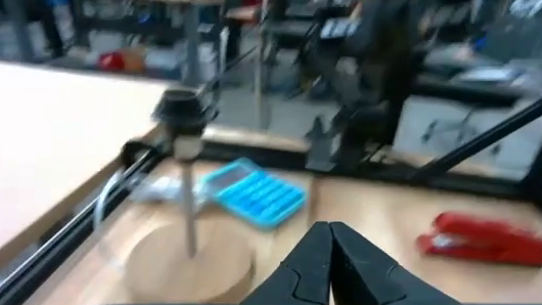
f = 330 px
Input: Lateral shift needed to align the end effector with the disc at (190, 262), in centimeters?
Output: Left: 13.4 cm.
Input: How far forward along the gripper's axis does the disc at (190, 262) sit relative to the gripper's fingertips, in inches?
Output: About 8.8 in.
